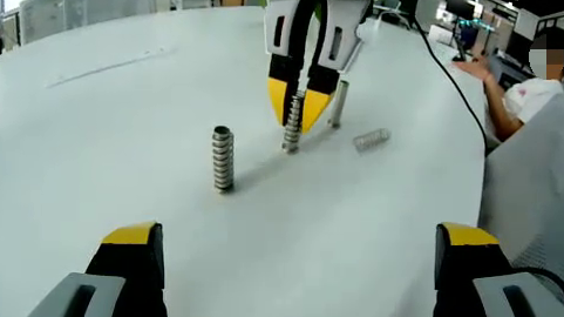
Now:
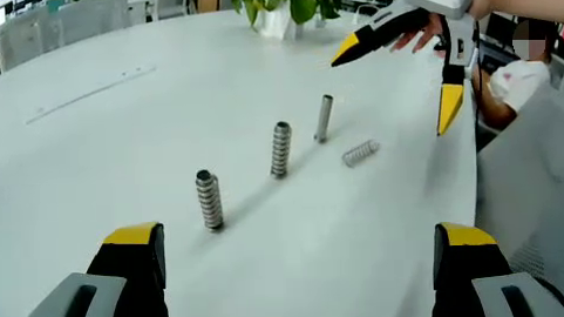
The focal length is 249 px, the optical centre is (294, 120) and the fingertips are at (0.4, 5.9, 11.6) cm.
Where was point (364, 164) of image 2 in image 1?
[375, 151]
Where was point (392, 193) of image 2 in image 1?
[399, 178]
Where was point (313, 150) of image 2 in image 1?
[326, 132]
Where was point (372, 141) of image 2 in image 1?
[383, 129]
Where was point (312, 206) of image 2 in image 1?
[321, 181]
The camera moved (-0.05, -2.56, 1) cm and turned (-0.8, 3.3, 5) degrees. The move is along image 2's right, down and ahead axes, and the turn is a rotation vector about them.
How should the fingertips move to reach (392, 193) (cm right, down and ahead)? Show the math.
In image 1: (399, 178)
Lens distortion: too large to triangulate
Estimated depth: about 22.8 cm
Right of the camera: about 9.7 cm
Down from the camera: about 7.2 cm
Offset = (right, down, depth) - fingertips = (9.7, 7.2, 22.8) - (0.4, 5.9, 11.6) = (9.3, 1.3, 11.2) cm
If I closed now, would that point be between the fingertips? no
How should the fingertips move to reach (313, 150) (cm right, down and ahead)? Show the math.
In image 1: (326, 132)
Lens distortion: small
Without the rotation = (326, 132) rotated by (0.8, -3.3, -5) degrees = (312, 126)
Disparity in y = 126 - 150 = -24 px
Pixels from centre = 126 - 120 = 6 px
Depth = (focal length * move down - pixels from centre * move ahead) / disparity = (249 * (-2.56) - 6 * 1) / (-24) = (-637.44 - 6) / (-24) = -643.44 / (-24) = 26.8 cm
Right of the camera = (x - centre x) * depth / focal length = (313 - 294) * 26.8 / 249 = 2.0 cm
Down from the camera = (y - centre y) * depth / focal length = (150 - 120) * 26.8 / 249 = 3.2 cm
Offset = (right, down, depth) - fingertips = (2.0, 3.2, 26.8) - (0.4, 5.9, 11.6) = (1.6, -2.7, 15.2) cm
If I closed now, would that point be between the fingertips? no
